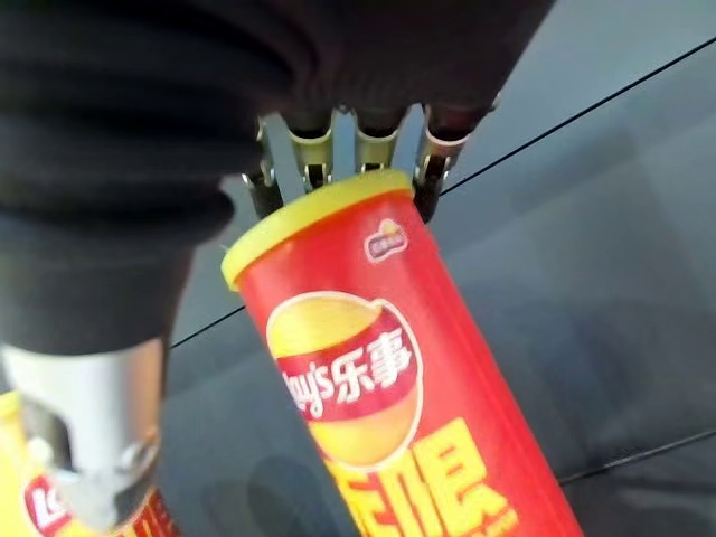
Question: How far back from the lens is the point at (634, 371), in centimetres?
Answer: It's roughly 23.6 centimetres from the lens.

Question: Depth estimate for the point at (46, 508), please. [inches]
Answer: Around 5.1 inches.

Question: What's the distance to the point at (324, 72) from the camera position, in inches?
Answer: Roughly 2.4 inches.

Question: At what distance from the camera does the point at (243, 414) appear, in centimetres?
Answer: About 32.6 centimetres.

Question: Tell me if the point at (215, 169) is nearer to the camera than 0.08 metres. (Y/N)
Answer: Y

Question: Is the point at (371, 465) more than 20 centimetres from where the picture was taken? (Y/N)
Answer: N

